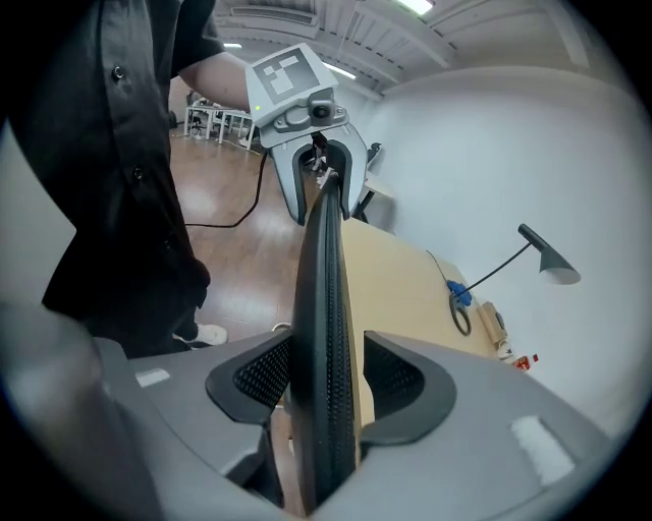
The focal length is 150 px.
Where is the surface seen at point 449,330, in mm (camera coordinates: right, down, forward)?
(448, 282, 455)

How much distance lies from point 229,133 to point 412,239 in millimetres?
5049

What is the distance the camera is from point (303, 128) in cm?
13.5

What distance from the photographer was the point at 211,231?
45.34 inches

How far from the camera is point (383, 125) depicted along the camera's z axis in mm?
2605

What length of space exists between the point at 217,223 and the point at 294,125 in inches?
59.61

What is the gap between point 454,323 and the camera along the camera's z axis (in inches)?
19.57

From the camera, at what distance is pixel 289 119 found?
125 mm

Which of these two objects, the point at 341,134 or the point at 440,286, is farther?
the point at 440,286

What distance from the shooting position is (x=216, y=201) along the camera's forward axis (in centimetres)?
140.3

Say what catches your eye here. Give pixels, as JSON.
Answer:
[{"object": "backrest", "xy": [324, 285]}]

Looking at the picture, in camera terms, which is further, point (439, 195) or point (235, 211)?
point (235, 211)

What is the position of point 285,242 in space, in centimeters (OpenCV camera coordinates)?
(-42.7, -12.1, 144.7)

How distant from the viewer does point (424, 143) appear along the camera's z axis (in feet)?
4.92

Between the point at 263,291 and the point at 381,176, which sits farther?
the point at 381,176

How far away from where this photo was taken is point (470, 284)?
0.86 meters

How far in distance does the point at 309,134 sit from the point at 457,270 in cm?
127.8

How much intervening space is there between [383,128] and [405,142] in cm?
121.6
